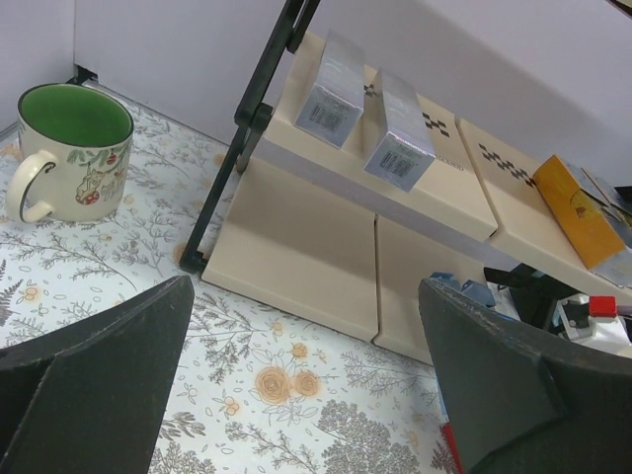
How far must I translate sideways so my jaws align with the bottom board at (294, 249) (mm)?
left: 18

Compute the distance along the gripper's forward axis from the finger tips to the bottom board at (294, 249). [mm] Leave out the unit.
242

